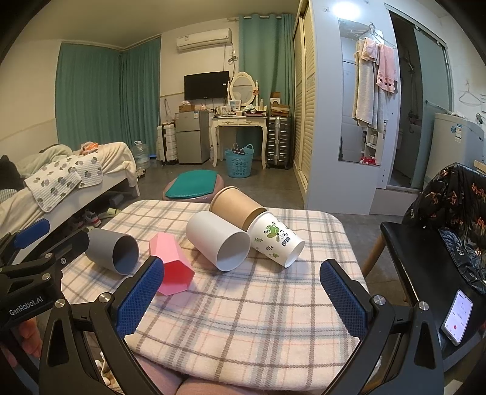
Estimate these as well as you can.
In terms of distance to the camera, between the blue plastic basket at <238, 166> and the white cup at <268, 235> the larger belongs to the blue plastic basket.
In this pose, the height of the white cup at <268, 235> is 0.067 m.
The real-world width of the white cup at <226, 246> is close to 0.064 m.
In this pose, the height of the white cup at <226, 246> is 0.070 m.
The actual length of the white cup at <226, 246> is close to 0.115 m.
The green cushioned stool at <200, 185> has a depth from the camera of 0.731 m.
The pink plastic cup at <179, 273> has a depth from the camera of 0.238 m.
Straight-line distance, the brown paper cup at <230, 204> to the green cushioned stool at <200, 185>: 0.415 m.
